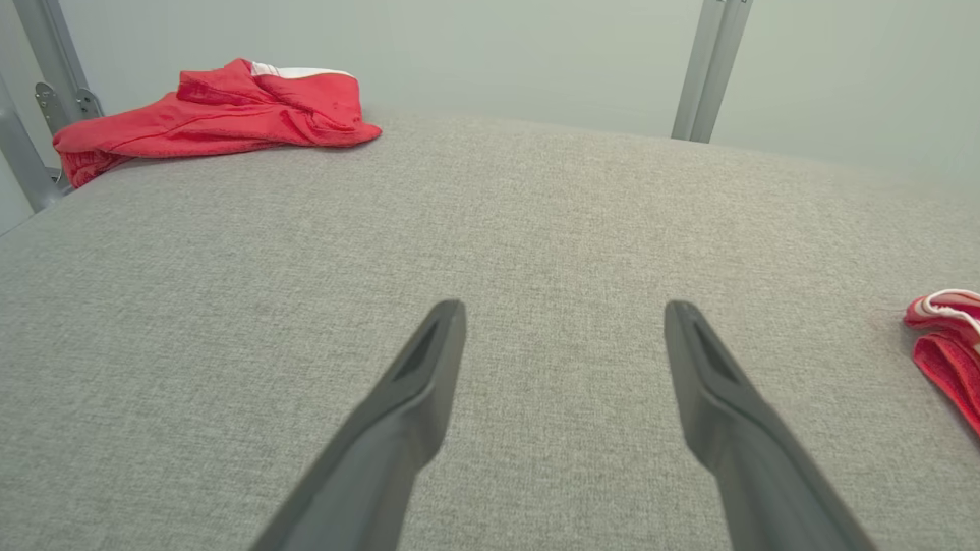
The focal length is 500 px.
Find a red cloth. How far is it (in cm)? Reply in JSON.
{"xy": [239, 109], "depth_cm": 38.8}
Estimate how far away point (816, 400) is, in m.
0.228
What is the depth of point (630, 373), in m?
0.231
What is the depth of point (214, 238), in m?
0.280
